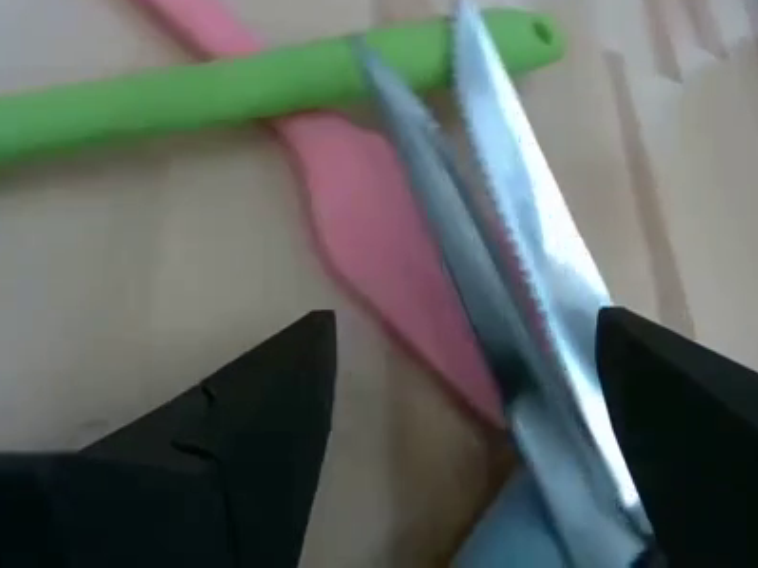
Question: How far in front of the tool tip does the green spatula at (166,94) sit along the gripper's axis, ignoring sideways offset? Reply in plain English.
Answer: 0.6 centimetres forward.

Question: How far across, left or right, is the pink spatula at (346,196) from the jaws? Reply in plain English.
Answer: 2.4 centimetres left, roughly.

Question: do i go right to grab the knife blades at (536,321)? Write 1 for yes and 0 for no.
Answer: 1

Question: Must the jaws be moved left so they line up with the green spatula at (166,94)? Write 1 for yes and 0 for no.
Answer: 1

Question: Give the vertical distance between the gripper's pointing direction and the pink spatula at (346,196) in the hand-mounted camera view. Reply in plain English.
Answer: Target offset 2.1 centimetres up.

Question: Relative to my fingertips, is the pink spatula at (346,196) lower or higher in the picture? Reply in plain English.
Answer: In the picture, the pink spatula at (346,196) appears higher than the fingertips.

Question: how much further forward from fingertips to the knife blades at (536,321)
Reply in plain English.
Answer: It's 1.0 centimetres.

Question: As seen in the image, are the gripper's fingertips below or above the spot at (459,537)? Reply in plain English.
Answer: The gripper's fingertips appear above the spot at (459,537) in the image.

